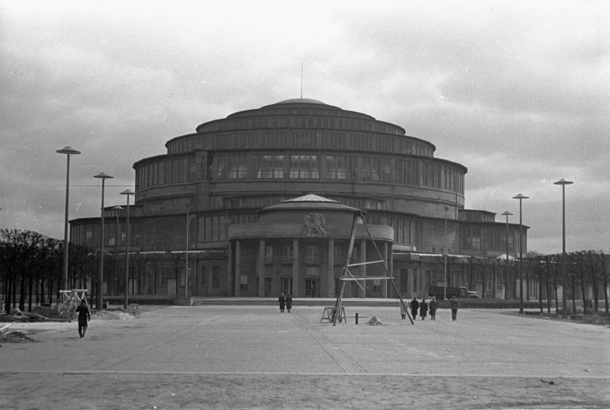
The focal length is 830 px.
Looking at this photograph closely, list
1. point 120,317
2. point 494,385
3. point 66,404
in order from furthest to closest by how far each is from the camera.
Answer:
point 120,317 → point 494,385 → point 66,404

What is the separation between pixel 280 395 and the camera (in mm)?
16344

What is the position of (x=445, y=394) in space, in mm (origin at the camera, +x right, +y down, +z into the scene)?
(2825, 3808, 16812)

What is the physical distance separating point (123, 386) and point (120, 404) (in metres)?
2.25

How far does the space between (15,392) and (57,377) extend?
7.68 ft

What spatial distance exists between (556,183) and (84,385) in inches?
1727

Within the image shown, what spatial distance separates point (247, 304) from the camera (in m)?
77.4

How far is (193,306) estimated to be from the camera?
74.9 m

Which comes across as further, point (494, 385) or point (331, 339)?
point (331, 339)

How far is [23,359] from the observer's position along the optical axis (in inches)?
907

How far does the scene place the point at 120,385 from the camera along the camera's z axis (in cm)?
1744

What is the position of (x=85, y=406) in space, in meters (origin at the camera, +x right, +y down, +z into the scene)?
(-3.90, 3.58, 14.85)

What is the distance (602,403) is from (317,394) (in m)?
5.41

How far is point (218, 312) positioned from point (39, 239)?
46.3ft

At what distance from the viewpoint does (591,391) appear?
1745cm

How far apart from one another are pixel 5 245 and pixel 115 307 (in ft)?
48.8

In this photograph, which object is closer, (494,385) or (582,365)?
(494,385)

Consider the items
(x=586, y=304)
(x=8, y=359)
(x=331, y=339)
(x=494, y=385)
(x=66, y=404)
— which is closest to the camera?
(x=66, y=404)

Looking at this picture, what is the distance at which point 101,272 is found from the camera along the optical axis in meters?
53.8

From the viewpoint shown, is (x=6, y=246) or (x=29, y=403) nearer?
(x=29, y=403)

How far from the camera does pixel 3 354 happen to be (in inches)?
964

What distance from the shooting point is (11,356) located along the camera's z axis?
2373 cm

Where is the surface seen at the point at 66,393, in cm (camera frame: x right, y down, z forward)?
(-465, 367, 1628)
